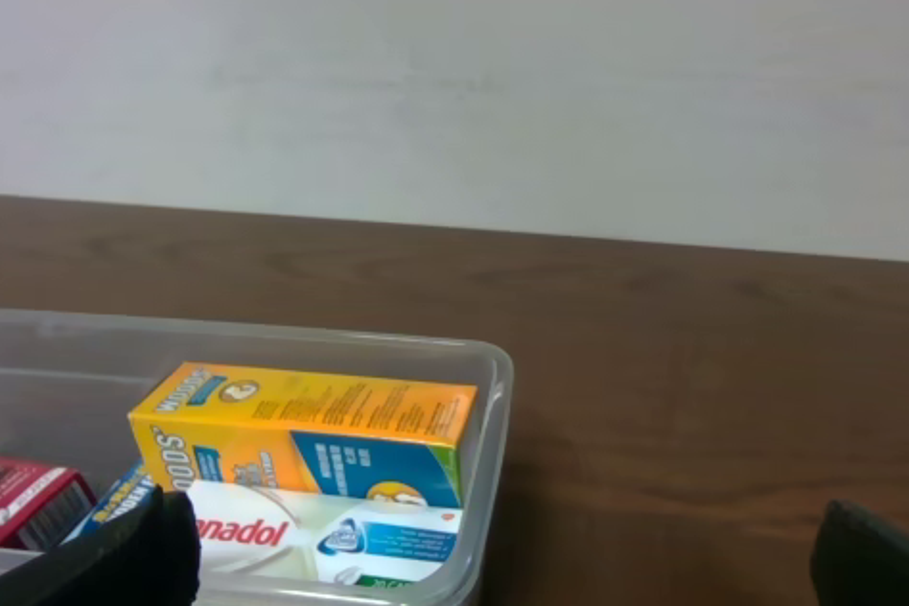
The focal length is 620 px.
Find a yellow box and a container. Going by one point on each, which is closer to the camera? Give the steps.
Yellow box: pixel (349, 436), depth ≈ 23.7 cm
Container: pixel (22, 382), depth ≈ 31.1 cm
Depths: 23.7 < 31.1
Closer: yellow box
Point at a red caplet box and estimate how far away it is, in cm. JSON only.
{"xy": [35, 503], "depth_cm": 25.4}
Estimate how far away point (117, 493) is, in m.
0.288
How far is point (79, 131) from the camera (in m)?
0.666
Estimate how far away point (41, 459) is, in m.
0.337
